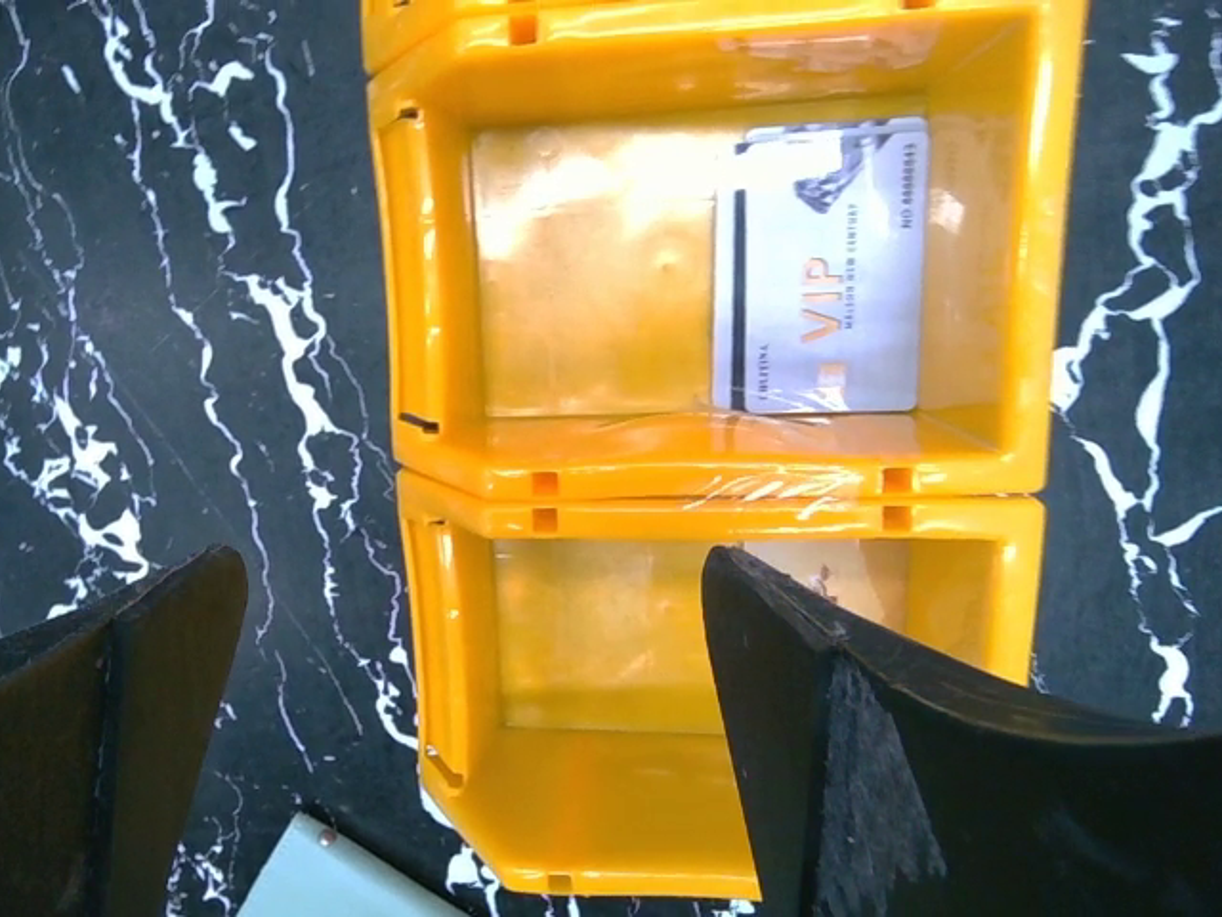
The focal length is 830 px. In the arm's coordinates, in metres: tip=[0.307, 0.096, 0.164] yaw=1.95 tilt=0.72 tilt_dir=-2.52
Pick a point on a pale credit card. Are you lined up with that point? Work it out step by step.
Pale credit card: at (820, 199)
Going straight down, the gripper lands at: (532, 485)
Error right in the picture ~ 0.079 m
Error up in the picture ~ 0.080 m
Picture right, in the arm's axes = (cos(yaw), sin(yaw)) = (cos(1.95), sin(1.95)) = (-0.370, 0.929)
Picture up, in the arm's axes = (-sin(yaw), cos(yaw)) = (-0.929, -0.370)
Move = error right * picture right + error up * picture up = 0.079 * (-0.370, 0.929) + 0.080 * (-0.929, -0.370) = (-0.104, 0.044) m
New position = tip + move = (0.307, 0.096) + (-0.104, 0.044) = (0.203, 0.140) m
Distance to move = sqrt((-0.104)**2 + 0.044**2) = 0.113 m
Lined up (within 0.02 m)? 0.113 >= 0.02, so no
